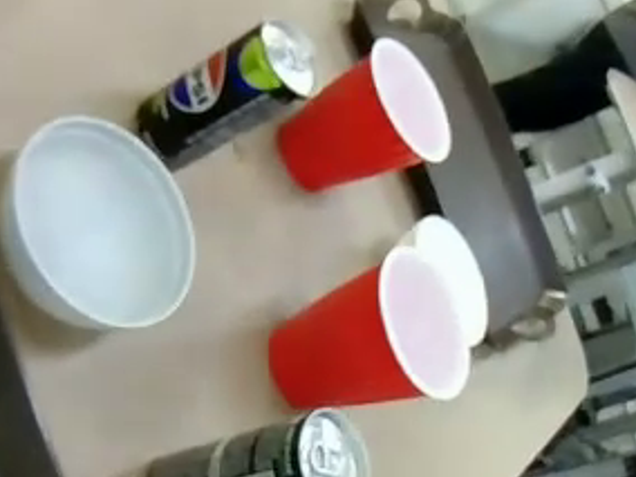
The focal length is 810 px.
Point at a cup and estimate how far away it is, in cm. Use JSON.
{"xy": [381, 117], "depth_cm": 55.6}
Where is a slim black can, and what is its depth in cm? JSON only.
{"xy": [296, 471], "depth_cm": 37.9}
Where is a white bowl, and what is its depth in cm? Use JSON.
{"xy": [97, 229], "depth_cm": 46.0}
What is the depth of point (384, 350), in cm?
49.3
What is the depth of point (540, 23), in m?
3.62
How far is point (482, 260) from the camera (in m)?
0.82
